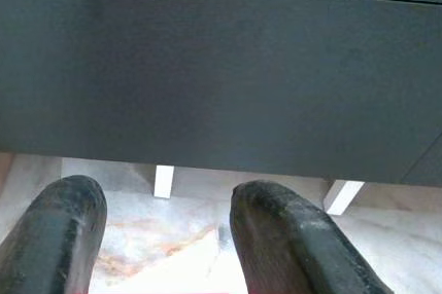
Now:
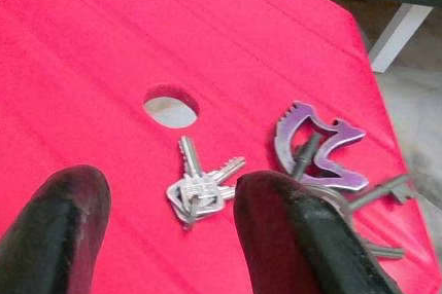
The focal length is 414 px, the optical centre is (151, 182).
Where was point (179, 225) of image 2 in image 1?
out of view
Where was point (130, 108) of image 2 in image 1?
out of view
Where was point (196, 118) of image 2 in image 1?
out of view
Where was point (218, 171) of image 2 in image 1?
out of view
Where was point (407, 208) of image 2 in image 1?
out of view
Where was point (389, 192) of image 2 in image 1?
out of view
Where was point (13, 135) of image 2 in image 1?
out of view
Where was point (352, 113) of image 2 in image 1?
out of view
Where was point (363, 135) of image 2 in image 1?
out of view
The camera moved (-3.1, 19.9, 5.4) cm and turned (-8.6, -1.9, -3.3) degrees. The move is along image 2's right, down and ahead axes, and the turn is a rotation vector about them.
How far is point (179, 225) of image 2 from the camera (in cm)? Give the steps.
Same point in image 1: out of view, so can't triangulate
Depth by eye ≈ 19.7 cm
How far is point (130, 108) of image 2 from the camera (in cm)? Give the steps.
Same point in image 1: out of view, so can't triangulate
Depth by eye ≈ 23.4 cm
